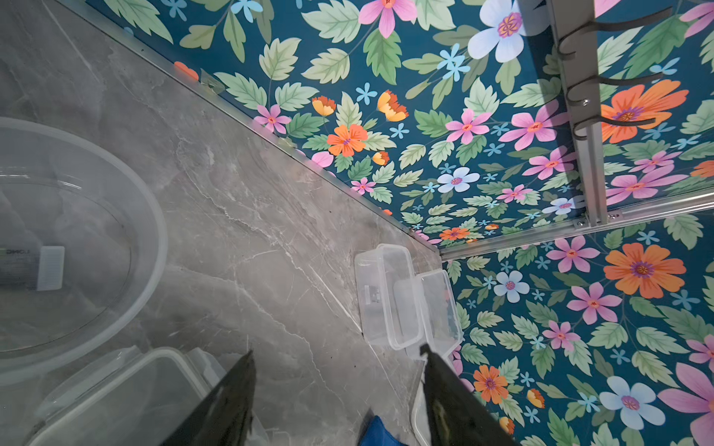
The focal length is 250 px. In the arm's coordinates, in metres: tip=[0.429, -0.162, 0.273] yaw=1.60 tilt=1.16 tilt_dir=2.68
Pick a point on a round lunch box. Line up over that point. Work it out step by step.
Round lunch box: pixel (77, 247)
Going straight down, the gripper lands at: (158, 363)
Error right in the image ≈ -0.090 m
Error up in the image ≈ 0.089 m
Image right, in the arm's axes = (cos(yaw), sin(yaw)) = (cos(1.60), sin(1.60)) = (-0.029, 1.000)
Image up, in the arm's axes = (-sin(yaw), cos(yaw)) = (-1.000, -0.029)
Move = error right × image right + error up × image up = -0.090 × (-0.029, 1.000) + 0.089 × (-1.000, -0.029) = (-0.086, -0.093) m
New position = tip + move = (0.429, -0.162) + (-0.086, -0.093) = (0.343, -0.255) m
Length of the move = √((-0.086)² + (-0.093)²) = 0.127 m
Lined up already (within 0.02 m)? 0.127 ≥ 0.02, so no
